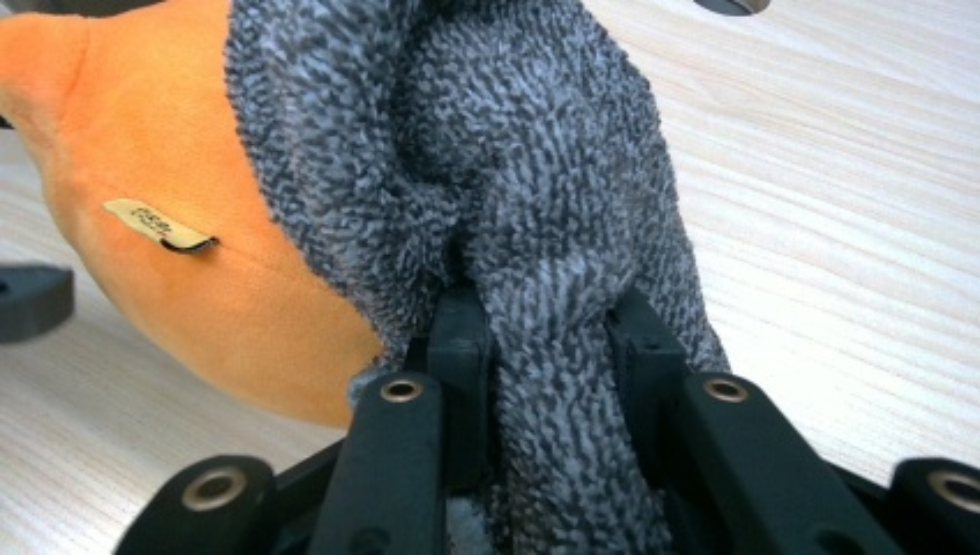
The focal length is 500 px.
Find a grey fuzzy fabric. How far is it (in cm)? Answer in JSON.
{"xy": [451, 123], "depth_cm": 7.9}
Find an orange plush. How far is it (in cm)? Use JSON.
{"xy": [114, 102], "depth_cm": 10.2}
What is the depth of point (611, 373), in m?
0.079
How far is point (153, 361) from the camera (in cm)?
18.1
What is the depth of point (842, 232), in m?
0.209
